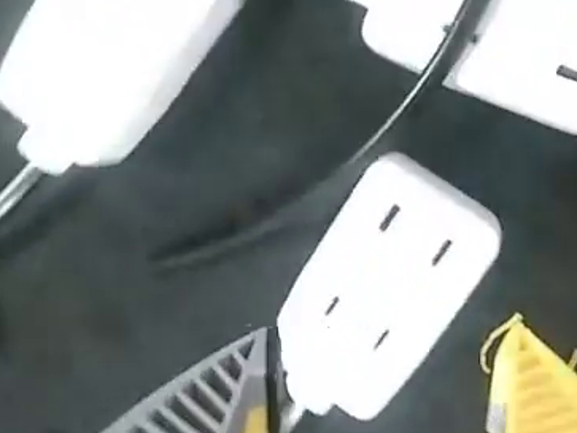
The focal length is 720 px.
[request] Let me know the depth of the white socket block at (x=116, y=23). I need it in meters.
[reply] From where the picture was taken, the white socket block at (x=116, y=23) is about 0.146 m away.
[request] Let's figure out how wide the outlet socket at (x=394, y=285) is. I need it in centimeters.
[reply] The outlet socket at (x=394, y=285) is roughly 3.0 cm across.
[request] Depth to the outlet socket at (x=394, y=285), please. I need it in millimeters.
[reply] Seen from the camera, the outlet socket at (x=394, y=285) lies at a depth of 142 mm.
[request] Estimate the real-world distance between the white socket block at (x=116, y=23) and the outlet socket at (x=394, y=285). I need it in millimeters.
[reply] The vector from the white socket block at (x=116, y=23) to the outlet socket at (x=394, y=285) has a length of 76 mm.
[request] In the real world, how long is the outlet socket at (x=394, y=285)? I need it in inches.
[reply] A ruler laid along the outlet socket at (x=394, y=285) would read about 2.3 in.
